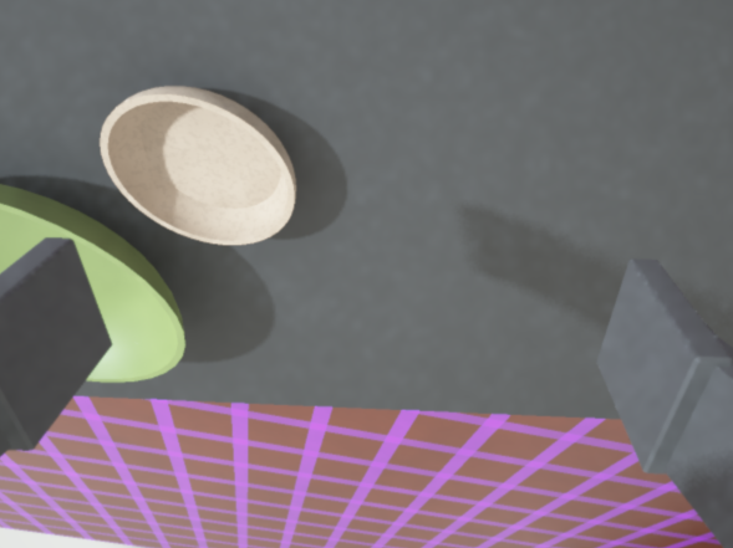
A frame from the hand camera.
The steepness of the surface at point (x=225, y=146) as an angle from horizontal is 0°.
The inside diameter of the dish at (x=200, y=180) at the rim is 2.2 inches.
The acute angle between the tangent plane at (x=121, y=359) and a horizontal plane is 56°.
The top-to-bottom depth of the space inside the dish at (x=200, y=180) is 0.5 inches.
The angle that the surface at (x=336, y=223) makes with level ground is 0°.
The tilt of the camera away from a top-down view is 51°.
